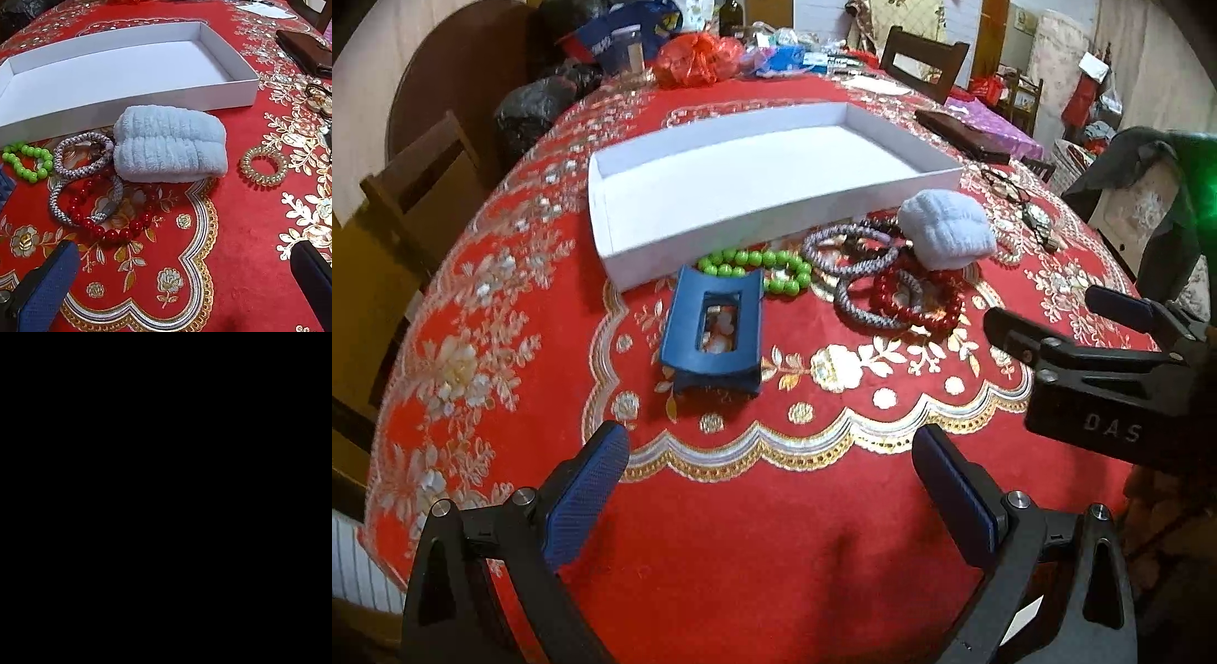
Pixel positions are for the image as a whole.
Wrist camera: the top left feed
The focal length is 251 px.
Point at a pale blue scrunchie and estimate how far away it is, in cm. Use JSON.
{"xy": [171, 149], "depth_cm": 15.7}
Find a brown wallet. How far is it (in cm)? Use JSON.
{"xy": [313, 54], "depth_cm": 33.8}
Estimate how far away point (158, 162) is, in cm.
15.5
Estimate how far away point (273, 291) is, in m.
0.140
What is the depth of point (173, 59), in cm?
33.1
